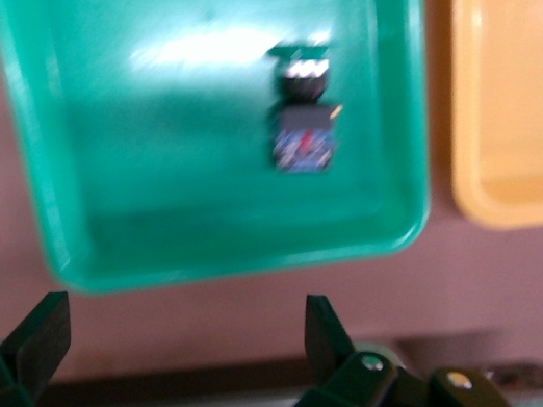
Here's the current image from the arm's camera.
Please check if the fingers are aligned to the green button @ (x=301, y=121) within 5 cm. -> No
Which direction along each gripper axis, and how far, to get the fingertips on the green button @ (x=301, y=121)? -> Right: 6.2 cm, up: 7.3 cm, forward: 8.9 cm
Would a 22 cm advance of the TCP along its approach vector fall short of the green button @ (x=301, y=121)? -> No
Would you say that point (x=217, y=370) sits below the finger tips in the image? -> Yes
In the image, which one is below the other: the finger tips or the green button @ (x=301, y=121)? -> The finger tips
